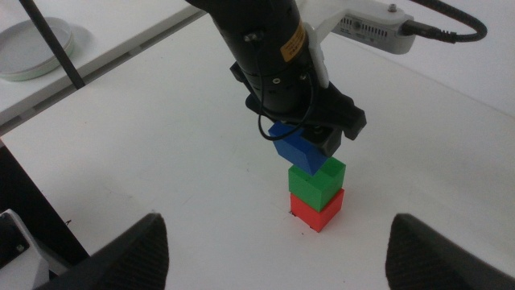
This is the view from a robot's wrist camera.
Input: Is the blue cube at (x=299, y=151) left or right of the gripper, and by how much? Tell me briefly.
Output: 34 millimetres right.
Input: Please estimate how far the blue cube at (x=299, y=151) lies ahead of the gripper tips along its pointing axis. Tell me briefly.
Output: Around 238 millimetres forward.
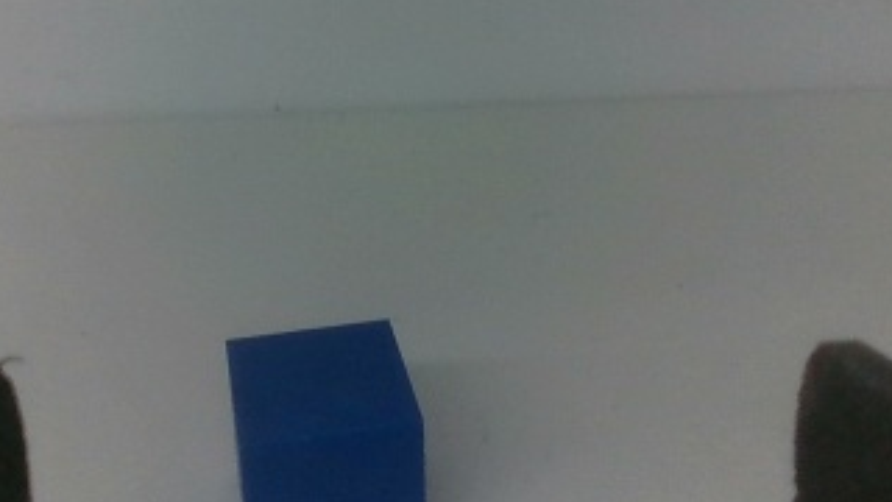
Input: Is the blue cube left or right of the gripper, and by how much? Tell me briefly.
Output: 15 millimetres left.
Input: Please estimate how far the blue cube lies ahead of the gripper tips along its pointing axis. Tell me briefly.
Output: Around 175 millimetres forward.
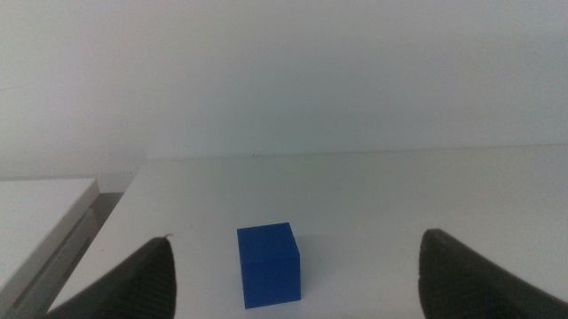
Input: Is the blue cube left or right of the gripper, and by how much? Tell me briefly.
Output: 16 millimetres left.
Input: Please estimate how far the blue cube lies ahead of the gripper tips along its pointing axis. Tell me briefly.
Output: Around 175 millimetres forward.
